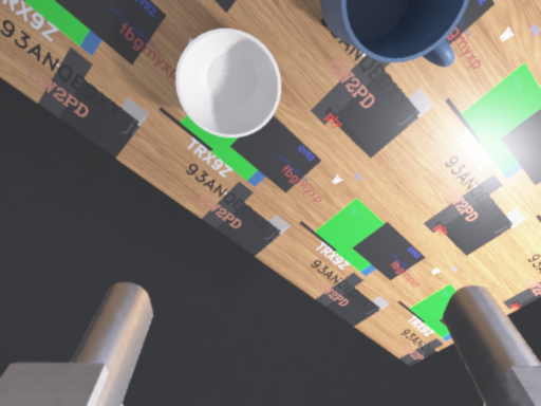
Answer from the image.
**Question:** What's the range from the camera to point (462, 388)? Tell me briefly.
**Answer:** About 1.90 meters from the camera.

**Question:** Depth-wise, which is further back, point (146, 192) or the bowl seen at (228, 82)? Tell me briefly.
**Answer:** Point (146, 192) is further.

**Question:** depth check: point (19, 242) beyond point (67, 350)?
**Answer:** No

**Question:** Find the distance between point (254, 29) and the bowl seen at (228, 82). Tell me briefly.
**Answer:** Around 0.06 meters.

**Question:** whats closer to the camera point (49, 290) or point (115, 192)
Tell me briefly.
**Answer:** I'd say point (115, 192).

**Question:** Check whether the distance from the camera to point (254, 29) is below 0.7 meters.
**Answer:** Yes

